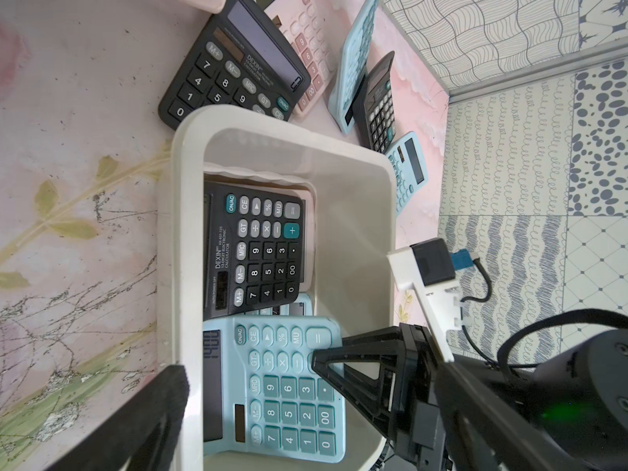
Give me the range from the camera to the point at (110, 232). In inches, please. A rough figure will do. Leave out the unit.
9
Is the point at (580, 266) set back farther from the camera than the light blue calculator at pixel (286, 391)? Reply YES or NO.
YES
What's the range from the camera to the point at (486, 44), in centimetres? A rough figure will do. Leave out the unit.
61
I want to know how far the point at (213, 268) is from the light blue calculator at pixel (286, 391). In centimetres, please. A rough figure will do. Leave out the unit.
13
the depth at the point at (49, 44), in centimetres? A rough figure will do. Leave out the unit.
19
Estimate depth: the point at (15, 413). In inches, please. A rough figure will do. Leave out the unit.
8
